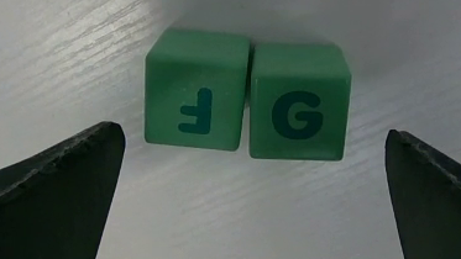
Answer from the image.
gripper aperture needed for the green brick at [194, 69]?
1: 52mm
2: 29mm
2
